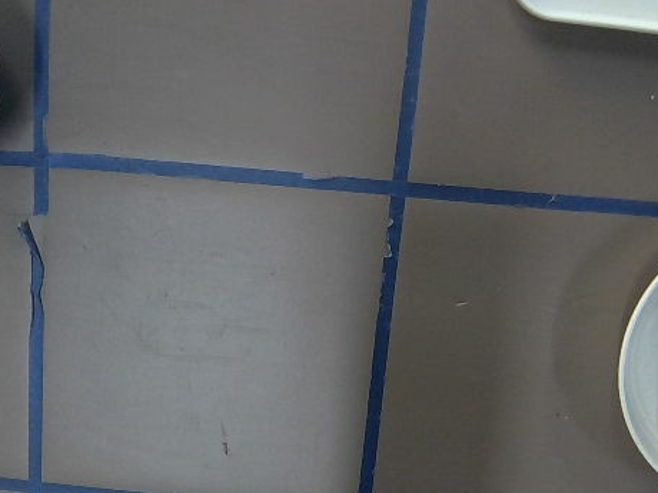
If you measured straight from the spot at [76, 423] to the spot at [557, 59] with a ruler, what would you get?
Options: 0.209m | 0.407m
0.407m
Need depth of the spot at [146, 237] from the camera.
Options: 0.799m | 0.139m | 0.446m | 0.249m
0.446m
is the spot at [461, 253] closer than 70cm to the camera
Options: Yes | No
Yes
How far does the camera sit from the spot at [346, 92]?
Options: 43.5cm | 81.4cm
43.5cm
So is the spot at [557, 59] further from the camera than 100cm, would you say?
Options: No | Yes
No
